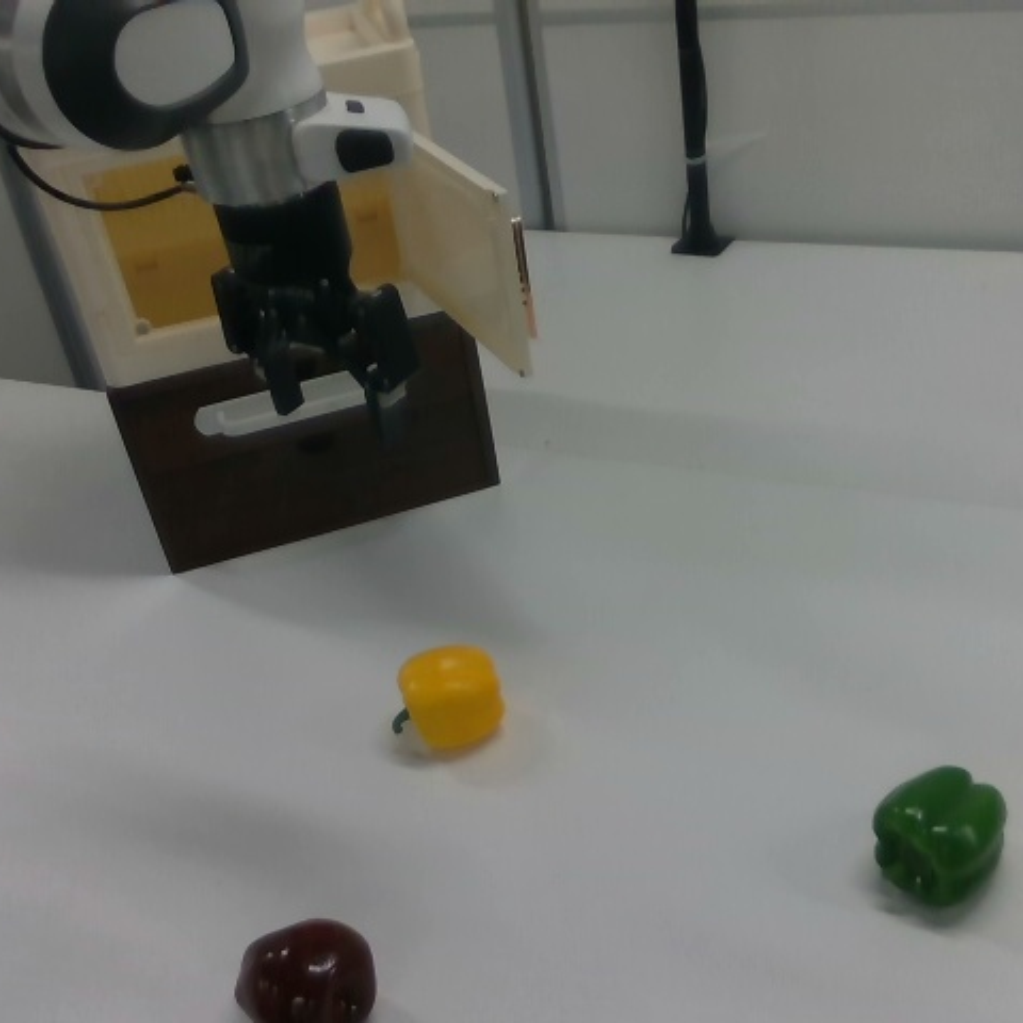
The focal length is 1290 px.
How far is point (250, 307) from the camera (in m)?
0.865
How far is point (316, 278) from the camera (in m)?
0.781
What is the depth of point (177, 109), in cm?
65.4
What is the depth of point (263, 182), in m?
0.736
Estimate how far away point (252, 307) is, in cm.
86.7
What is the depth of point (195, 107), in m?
0.666
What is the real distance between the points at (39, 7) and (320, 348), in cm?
26.8
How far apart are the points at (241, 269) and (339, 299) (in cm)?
6.1
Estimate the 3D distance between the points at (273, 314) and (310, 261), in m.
0.059
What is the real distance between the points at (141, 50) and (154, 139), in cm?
4.9
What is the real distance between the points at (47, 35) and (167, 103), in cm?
6.1
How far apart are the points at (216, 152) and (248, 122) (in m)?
0.027
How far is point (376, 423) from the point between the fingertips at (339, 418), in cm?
4.9
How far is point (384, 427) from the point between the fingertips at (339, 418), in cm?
5.0
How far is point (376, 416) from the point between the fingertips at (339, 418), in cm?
5.2
